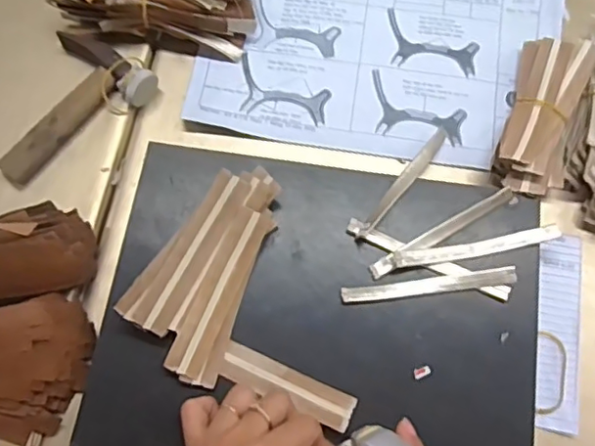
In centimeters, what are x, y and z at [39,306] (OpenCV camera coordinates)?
(-17.5, 5.7, 39.9)

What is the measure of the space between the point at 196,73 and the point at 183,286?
7.55 inches

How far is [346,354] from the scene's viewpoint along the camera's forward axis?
0.411 metres

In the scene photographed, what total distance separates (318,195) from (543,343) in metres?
0.195

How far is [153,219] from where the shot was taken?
44.6cm

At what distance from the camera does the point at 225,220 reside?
419 millimetres

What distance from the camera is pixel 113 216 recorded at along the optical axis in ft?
1.531

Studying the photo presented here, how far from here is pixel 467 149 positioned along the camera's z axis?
1.589 feet

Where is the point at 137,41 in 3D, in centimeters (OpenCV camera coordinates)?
(-13.7, -15.6, 50.7)

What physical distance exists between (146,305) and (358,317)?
0.481 ft

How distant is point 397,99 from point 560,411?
265 mm

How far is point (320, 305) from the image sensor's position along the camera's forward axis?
42.1 centimetres

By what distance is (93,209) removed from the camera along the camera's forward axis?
0.460 m

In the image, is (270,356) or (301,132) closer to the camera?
(270,356)

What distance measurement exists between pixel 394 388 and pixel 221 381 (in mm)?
117

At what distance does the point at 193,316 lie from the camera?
0.406 metres

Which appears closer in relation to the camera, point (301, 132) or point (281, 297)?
point (281, 297)

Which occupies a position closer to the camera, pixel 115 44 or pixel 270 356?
pixel 270 356

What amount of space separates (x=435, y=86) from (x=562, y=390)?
254 mm

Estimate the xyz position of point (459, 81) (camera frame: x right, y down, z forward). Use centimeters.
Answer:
(13.5, -11.8, 50.2)

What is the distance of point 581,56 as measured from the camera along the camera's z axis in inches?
18.82
